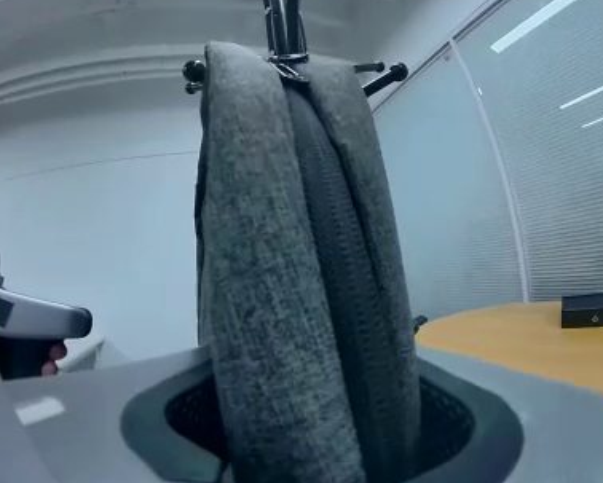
Prompt: Depth comparison between the surface at (386, 32) and the surface at (184, 99): which is farther?
Response: surface at (184, 99)

Prompt: Depth comparison between the surface at (434, 125) and the surface at (174, 257): which is farther?
Response: surface at (174, 257)

Prompt: Depth comparison between the surface at (155, 287) and the surface at (509, 157): which is farther?
Response: surface at (155, 287)

Prompt: What's the depth of the surface at (426, 222) in this frame? Answer in centimeters. Number only.
Response: 160

Prompt: Tell me how far it is between the surface at (426, 222) and the surface at (386, 32). Answer in centimeters. Number only.
Response: 158

Prompt: Could you work out the distance between the surface at (434, 125) and the surface at (155, 287)? Answer in centimeters. Number only.
Response: 225

